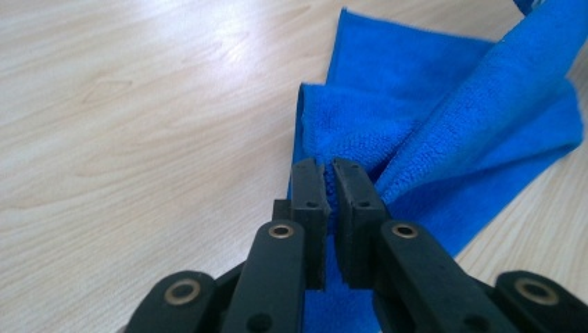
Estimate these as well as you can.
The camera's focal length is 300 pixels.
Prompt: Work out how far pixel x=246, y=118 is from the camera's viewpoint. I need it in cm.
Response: 19.3 centimeters

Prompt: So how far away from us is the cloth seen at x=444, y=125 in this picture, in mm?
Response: 114 millimeters

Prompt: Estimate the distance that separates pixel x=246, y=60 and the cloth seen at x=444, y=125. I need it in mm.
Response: 158 millimeters

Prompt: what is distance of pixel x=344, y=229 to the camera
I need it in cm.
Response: 8.2 centimeters

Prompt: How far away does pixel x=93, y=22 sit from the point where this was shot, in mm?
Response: 235 millimeters

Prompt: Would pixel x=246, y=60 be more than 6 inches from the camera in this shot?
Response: yes

